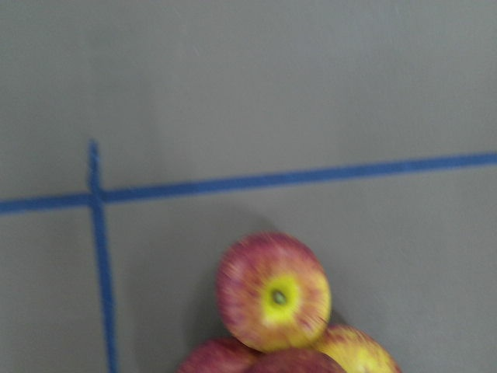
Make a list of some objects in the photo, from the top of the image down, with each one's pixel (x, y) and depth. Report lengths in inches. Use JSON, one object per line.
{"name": "red yellow apple", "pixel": [273, 293], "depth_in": 8.2}
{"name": "red yellow apple", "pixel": [353, 349], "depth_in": 8.5}
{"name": "red yellow apple", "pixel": [220, 354], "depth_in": 8.7}

